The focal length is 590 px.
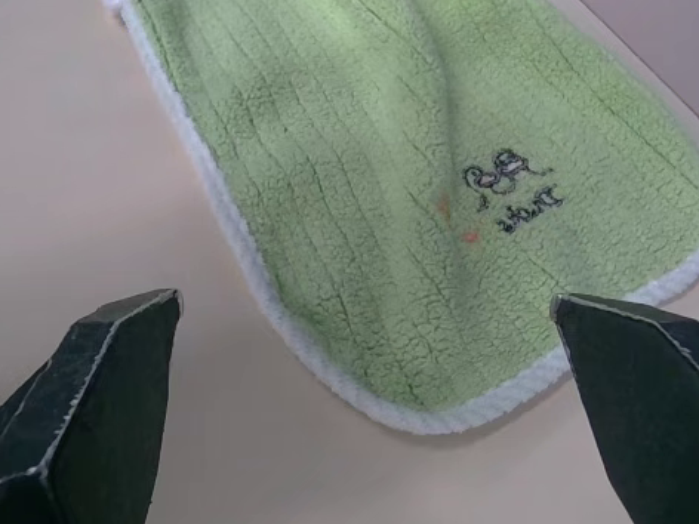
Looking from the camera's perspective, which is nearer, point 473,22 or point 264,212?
point 264,212

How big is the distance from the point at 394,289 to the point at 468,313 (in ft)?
0.09

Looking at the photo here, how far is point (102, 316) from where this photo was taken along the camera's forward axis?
7.8 cm

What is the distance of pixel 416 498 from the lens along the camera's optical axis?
18.4cm

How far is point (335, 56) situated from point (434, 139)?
6.1cm

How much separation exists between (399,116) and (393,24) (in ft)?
0.18

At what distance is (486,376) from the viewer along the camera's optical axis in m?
0.20

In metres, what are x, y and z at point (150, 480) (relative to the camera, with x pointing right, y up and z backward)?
(-0.028, -0.031, -0.083)

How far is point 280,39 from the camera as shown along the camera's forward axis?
0.864 ft

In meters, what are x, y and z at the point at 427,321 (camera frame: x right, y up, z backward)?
(0.027, -0.021, -0.210)

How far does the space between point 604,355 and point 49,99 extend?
23.6 cm

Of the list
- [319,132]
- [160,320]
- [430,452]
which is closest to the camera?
[160,320]

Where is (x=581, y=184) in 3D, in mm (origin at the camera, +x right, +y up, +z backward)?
(97, 33, -249)

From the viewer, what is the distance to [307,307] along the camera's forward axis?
0.683 feet

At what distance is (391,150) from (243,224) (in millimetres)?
69

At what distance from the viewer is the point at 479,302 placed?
0.22 m

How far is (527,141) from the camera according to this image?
0.26m

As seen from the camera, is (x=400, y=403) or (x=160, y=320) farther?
(x=400, y=403)

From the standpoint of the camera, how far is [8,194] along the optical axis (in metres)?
0.22

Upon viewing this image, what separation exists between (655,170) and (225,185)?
0.606 ft

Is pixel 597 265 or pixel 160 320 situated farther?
pixel 597 265

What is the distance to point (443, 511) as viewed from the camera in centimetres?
18.3

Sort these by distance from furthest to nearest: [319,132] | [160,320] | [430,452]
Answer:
[319,132], [430,452], [160,320]
